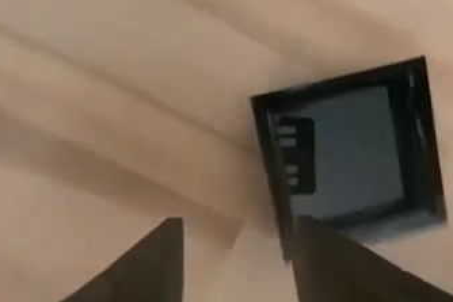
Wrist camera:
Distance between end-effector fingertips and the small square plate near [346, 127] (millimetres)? 77 millimeters
